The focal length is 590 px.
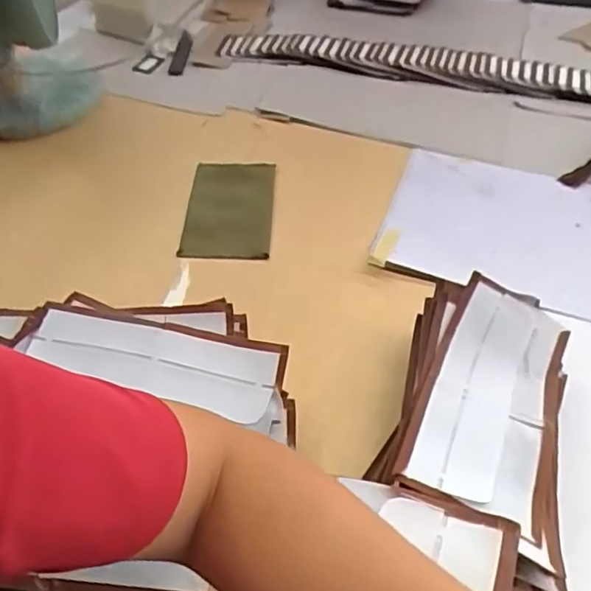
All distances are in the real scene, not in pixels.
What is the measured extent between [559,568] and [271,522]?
0.228 meters

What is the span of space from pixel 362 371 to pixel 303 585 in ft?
1.047

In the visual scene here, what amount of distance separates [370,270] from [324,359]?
13.5 cm

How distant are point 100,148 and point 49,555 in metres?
0.668

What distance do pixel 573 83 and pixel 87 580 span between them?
3.040 ft

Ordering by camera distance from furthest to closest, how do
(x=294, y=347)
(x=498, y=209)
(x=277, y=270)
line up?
(x=498, y=209) → (x=277, y=270) → (x=294, y=347)

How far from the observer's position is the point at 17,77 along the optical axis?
83.5cm

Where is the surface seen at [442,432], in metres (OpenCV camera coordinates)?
(0.116, 0.108, 0.464)

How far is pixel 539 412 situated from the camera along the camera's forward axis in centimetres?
49.2

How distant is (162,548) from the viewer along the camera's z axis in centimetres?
31.8

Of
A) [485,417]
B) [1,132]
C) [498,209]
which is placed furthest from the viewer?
[1,132]

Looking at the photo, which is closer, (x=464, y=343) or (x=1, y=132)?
(x=464, y=343)

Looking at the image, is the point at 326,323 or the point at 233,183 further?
the point at 233,183

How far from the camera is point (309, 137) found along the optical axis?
872 millimetres

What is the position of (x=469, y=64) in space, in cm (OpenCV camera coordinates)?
(28.0, -37.2, 95.1)

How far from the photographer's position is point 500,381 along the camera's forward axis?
1.660ft

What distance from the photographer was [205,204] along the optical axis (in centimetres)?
75.8

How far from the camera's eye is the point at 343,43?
0.980 meters

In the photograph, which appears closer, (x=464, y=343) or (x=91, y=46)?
(x=464, y=343)

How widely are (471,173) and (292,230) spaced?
26.0 centimetres

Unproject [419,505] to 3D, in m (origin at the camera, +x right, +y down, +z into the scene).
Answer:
(0.075, 0.126, 0.356)

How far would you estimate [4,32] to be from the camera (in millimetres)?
773

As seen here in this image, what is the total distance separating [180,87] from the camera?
999mm
